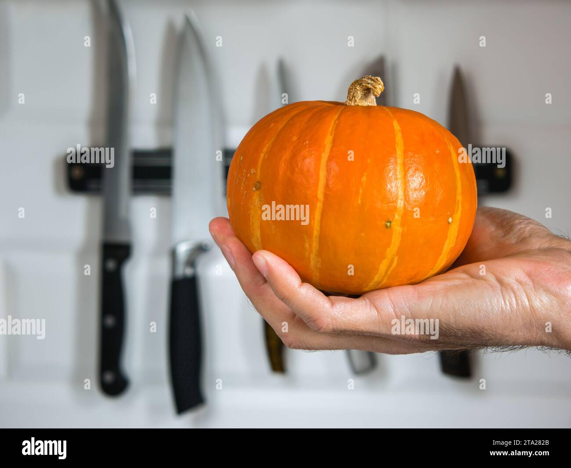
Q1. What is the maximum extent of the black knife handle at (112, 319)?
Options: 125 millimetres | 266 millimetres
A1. 125 millimetres

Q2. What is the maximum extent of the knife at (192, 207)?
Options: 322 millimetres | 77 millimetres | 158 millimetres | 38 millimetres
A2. 322 millimetres

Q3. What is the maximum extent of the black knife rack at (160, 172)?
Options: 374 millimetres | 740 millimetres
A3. 374 millimetres

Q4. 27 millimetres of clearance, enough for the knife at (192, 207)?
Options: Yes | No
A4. No

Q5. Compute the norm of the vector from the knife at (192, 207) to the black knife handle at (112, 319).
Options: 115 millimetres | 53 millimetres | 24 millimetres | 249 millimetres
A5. 115 millimetres

